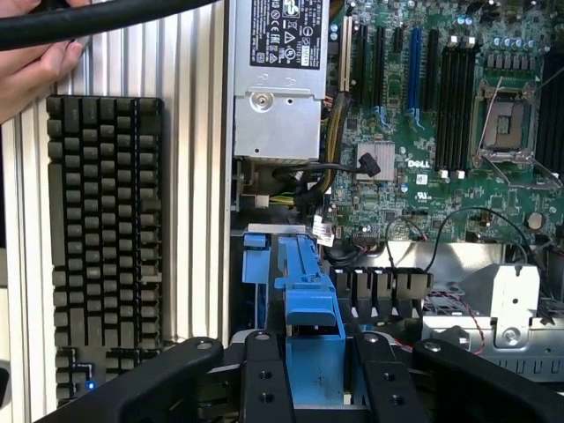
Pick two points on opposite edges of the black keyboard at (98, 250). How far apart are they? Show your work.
True span ≈ 12.3 cm
Endpoints: (52, 250), (161, 250)
Apparent span = 161 - 52 = 109 px
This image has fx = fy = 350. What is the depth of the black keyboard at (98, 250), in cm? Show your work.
Distance = focal length * true span / apparent span = 350 * 12.3 / 109 = 39.5 cm
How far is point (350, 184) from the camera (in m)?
0.411
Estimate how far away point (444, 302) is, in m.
0.380
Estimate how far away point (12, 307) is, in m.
0.428
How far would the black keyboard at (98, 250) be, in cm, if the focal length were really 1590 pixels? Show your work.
Distance = focal length * true span / apparent span = 1590 * 12.3 / 109 = 179.4 cm
